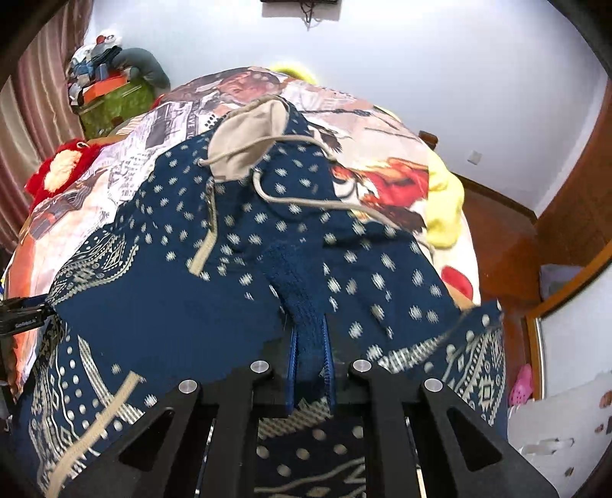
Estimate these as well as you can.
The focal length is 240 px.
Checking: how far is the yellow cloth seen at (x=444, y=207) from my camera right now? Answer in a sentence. The distance between the lens and the yellow cloth seen at (x=444, y=207) is 308 mm.
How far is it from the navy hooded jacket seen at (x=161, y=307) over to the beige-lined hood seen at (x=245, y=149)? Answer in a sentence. The Euclidean distance from the navy hooded jacket seen at (x=161, y=307) to the beige-lined hood seen at (x=245, y=149) measures 184 mm.
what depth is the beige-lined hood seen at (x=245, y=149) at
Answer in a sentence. As far as I can tell, the beige-lined hood seen at (x=245, y=149) is 232 mm from the camera.
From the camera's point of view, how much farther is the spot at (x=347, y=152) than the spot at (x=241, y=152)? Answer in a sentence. The extra depth of the spot at (x=347, y=152) over the spot at (x=241, y=152) is 97 mm.
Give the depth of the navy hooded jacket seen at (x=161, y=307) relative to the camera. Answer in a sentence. The navy hooded jacket seen at (x=161, y=307) appears at a camera distance of 185 mm.
